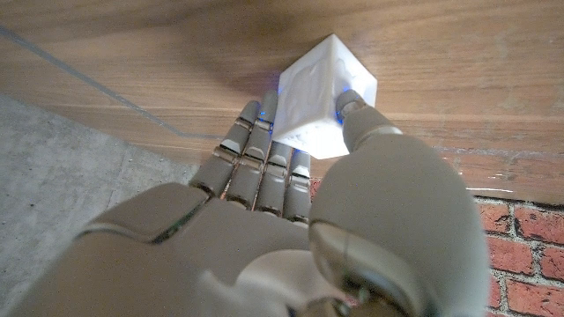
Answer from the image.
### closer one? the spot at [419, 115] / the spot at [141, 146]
The spot at [419, 115]

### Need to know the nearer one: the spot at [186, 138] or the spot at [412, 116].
The spot at [412, 116]

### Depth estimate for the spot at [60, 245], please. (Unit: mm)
378 millimetres

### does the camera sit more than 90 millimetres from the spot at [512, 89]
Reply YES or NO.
YES

